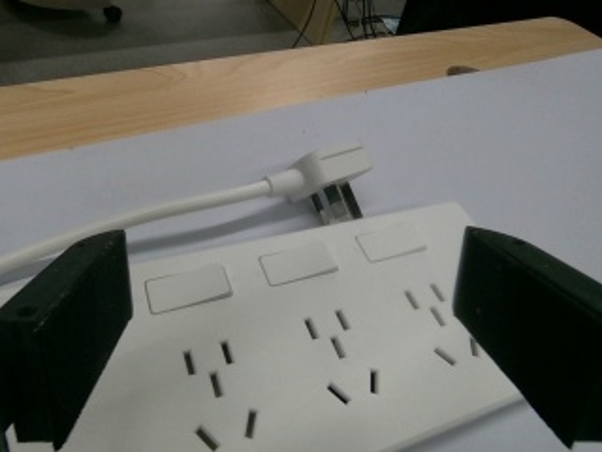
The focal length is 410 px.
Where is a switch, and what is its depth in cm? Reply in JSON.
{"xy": [196, 287], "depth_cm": 14.8}
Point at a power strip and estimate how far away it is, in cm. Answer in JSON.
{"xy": [296, 347], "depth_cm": 14.0}
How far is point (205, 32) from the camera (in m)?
1.613
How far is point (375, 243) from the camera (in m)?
0.173
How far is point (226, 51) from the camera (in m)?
1.548
